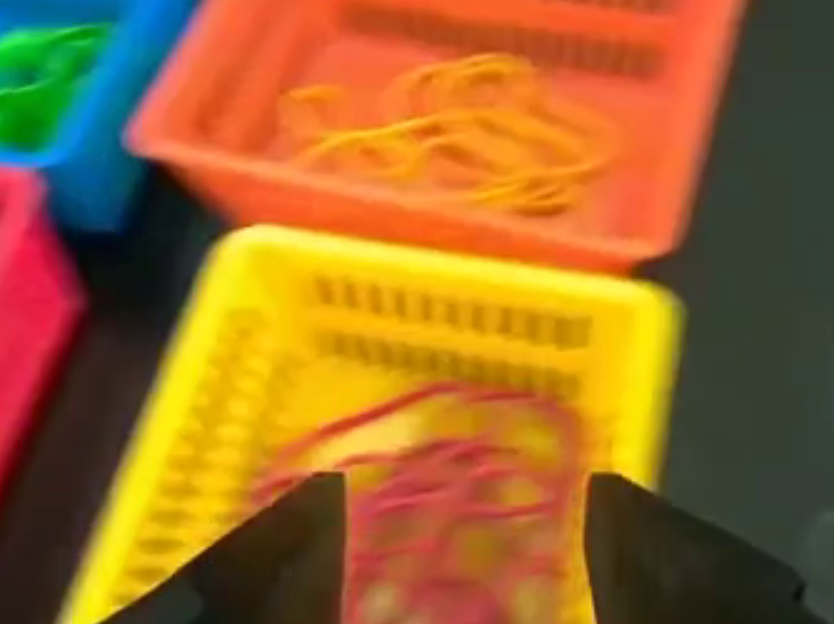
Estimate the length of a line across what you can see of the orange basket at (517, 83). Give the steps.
Physical size ≈ 15.7 cm
Endpoints: (182, 40), (712, 109)
Size in the image = √((712 - 182)² + (109 - 40)²) = 534 px
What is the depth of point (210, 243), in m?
0.286
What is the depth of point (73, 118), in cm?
24.1
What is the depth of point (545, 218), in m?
0.263
